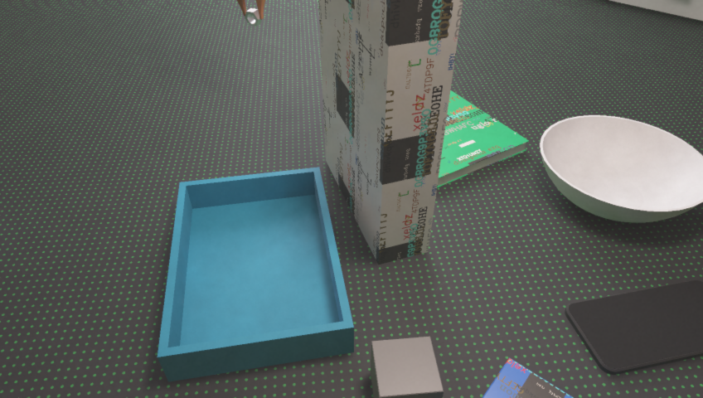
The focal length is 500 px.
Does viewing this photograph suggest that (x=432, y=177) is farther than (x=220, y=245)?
No

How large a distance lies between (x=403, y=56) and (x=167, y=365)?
0.322m

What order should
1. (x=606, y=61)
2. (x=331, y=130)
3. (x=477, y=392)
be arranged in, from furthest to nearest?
(x=606, y=61)
(x=331, y=130)
(x=477, y=392)

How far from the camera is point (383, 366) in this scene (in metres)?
0.400

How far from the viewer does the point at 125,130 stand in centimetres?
75.1

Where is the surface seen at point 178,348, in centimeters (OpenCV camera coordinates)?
(-14.6, 12.6, 42.5)

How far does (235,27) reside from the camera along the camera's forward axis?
3.429 feet

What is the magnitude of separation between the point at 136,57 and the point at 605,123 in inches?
31.63

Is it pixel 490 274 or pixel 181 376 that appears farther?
pixel 490 274

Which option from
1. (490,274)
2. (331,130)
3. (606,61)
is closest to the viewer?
(490,274)

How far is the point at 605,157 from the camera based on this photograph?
672 mm

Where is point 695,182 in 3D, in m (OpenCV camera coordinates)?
(0.404, -0.020, 0.591)

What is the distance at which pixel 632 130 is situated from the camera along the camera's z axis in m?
0.662

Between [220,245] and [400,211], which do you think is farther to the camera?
[220,245]

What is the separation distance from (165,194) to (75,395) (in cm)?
26.9

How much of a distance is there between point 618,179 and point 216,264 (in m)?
0.512

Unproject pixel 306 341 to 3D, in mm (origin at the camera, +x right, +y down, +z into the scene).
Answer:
(-40, 125, 441)

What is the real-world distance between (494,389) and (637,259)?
0.980 feet

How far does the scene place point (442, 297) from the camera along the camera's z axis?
51.4 centimetres

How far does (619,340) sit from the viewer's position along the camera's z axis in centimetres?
46.5

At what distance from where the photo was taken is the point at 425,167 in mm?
478

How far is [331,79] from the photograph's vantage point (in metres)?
0.570

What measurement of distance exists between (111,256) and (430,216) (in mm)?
353
